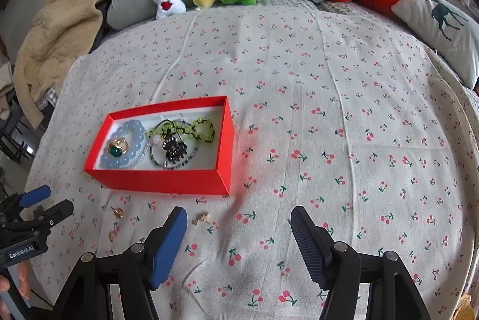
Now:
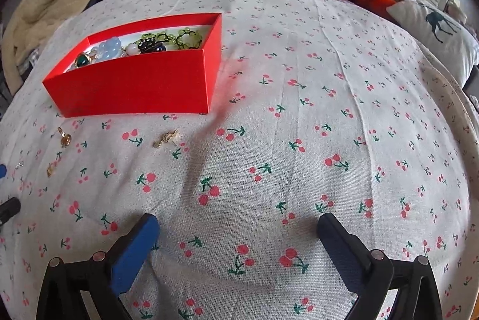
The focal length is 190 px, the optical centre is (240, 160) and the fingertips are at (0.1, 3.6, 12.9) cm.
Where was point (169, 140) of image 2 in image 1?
[203, 220]
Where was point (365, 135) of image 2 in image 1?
[354, 199]
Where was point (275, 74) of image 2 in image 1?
[281, 146]
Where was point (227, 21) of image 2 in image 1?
[235, 77]
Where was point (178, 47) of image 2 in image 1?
[195, 139]
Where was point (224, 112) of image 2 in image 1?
[241, 199]
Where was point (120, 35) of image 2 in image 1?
[140, 116]
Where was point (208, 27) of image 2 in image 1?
[218, 109]
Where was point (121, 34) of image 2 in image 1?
[141, 115]
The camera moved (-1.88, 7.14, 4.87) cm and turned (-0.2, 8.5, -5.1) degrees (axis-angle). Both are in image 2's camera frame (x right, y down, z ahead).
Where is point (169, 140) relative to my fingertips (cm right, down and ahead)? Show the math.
In image 1: (203, 220)
Lens distortion: small
Corrected for the turn = (203, 220) rotated by (0.2, -8.5, 5.1) degrees = (167, 217)
Parallax in y = 217 - 140 = 77 px
Pixels from centre = 217 - 160 = 57 px
Depth = (focal length · move down - pixels from centre · move ahead) / parallax = (190 · 7.14 - 57 · 4.87) / 77 = (1356.6 - 277.59) / 77 = 1079.01 / 77 = 14.0 cm
Right of the camera ≈ -5.6 cm
Down from the camera ≈ -1.6 cm
From the fingertips = (right, down, depth) - fingertips = (-5.6, -1.6, 14.0) - (0.1, 3.6, 12.9) = (-5.7, -5.2, 1.1) cm
Between the fingers? no
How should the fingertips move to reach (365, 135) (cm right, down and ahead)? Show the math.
In image 1: (354, 199)
Lens distortion: too large to triangulate
Depth ≈ 13.8 cm
Right of the camera ≈ 10.9 cm
Down from the camera ≈ -2.2 cm
From the fingertips = (right, down, depth) - fingertips = (10.9, -2.2, 13.8) - (0.1, 3.6, 12.9) = (10.8, -5.8, 0.9) cm
Between the fingers? no
